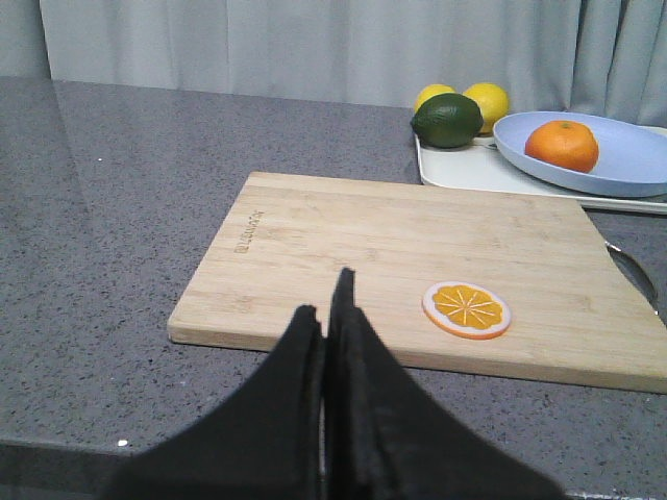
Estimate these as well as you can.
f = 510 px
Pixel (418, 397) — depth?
Pixel (418, 397) sits about 8.1 centimetres away.
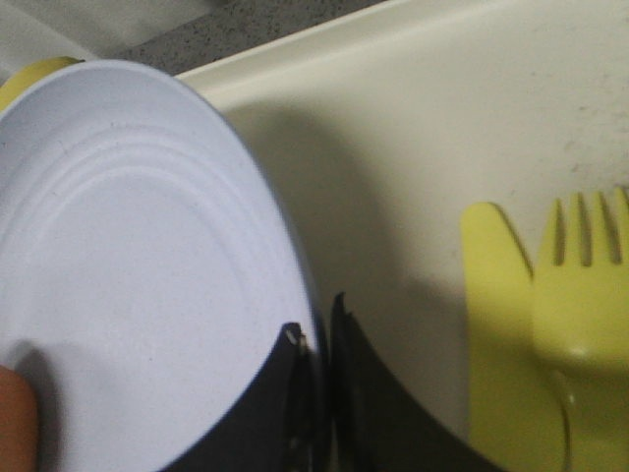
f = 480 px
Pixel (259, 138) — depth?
Pixel (259, 138) sits about 21.4 centimetres away.
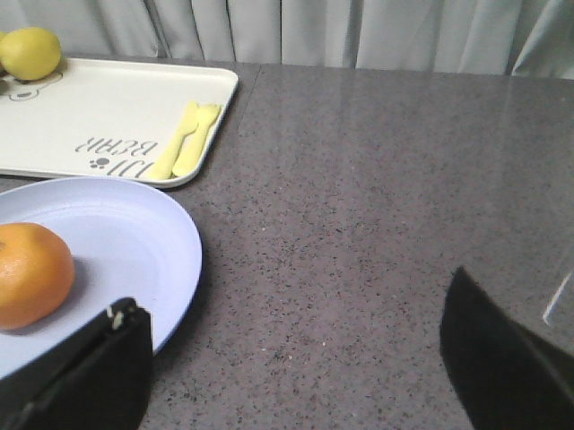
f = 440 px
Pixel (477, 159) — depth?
Pixel (477, 159) sits about 48.3 centimetres away.
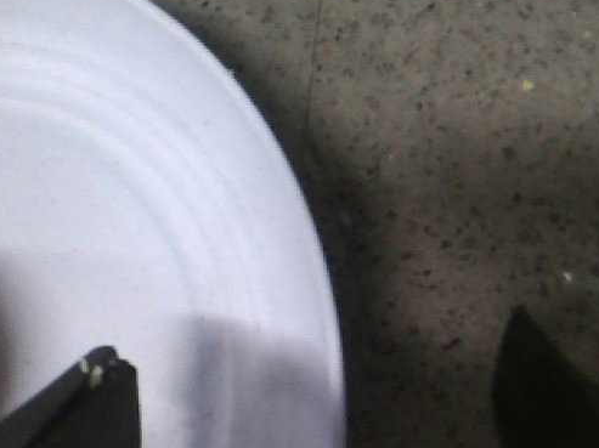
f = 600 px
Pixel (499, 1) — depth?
Pixel (499, 1) sits about 15.8 centimetres away.
